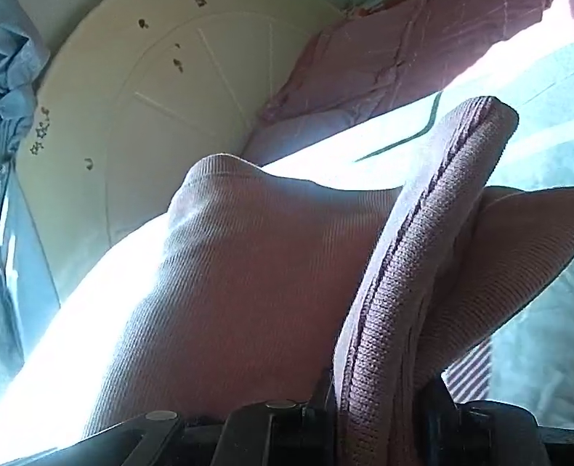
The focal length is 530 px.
(1) Check whether pixel (410, 42) lies at a greater depth than pixel (152, 199). True or false?
Solution: True.
(2) is pixel (23, 396) more distant from the lens than pixel (386, 99)
True or false?
Solution: False.
(3) How far do you reckon pixel (229, 3) is from pixel (410, 42), in m?
Solution: Approximately 0.64 m.
(4) Pixel (152, 199) from pixel (554, 60), distance, in m?
Solution: Approximately 1.07 m.
